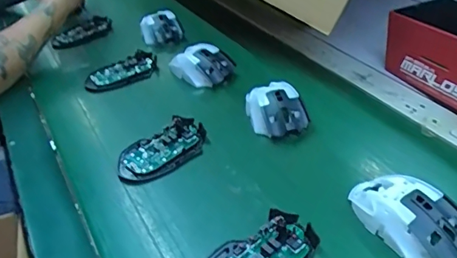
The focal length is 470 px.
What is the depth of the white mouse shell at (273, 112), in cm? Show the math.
Opposite edges: (247, 115), (300, 97)
True size ≈ 7.1 cm
Size in pixels = √((300 - 247)² + (115 - 97)²) = 56 px
Distance = focal length · true size / size in pixels = 470 · 7.1 / 56 = 59.6 cm
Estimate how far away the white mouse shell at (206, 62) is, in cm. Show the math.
Opposite edges: (185, 49), (223, 82)
True size ≈ 7.6 cm
Size in pixels = √((223 - 185)² + (82 - 49)²) = 50 px
Distance = focal length · true size / size in pixels = 470 · 7.6 / 50 = 71.4 cm
